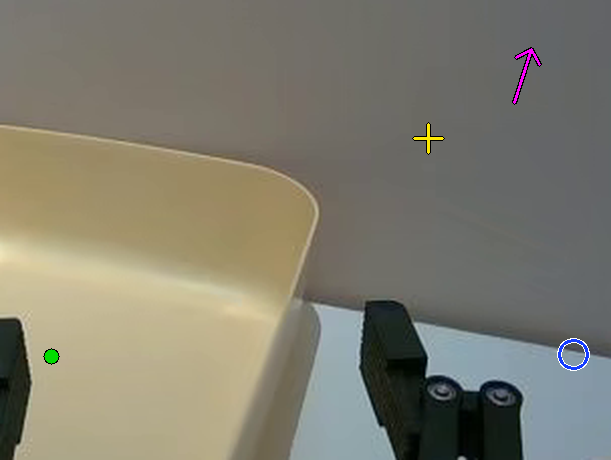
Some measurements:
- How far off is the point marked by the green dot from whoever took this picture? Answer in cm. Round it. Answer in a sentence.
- The estimated depth of the point marked by the green dot from the camera is 40 centimeters.
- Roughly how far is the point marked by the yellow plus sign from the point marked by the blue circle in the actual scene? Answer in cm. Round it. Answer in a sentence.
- The distance of the point marked by the yellow plus sign from the point marked by the blue circle is about 14 centimeters.
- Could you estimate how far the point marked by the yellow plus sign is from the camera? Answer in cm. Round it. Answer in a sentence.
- The photo places the point marked by the yellow plus sign at a depth of 41 centimeters.
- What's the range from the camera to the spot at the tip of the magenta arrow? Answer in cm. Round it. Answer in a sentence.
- The spot at the tip of the magenta arrow has a depth from the camera of 38 centimeters.
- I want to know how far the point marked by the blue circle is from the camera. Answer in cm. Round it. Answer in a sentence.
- From the lens, the point marked by the blue circle is about 45 centimeters away.
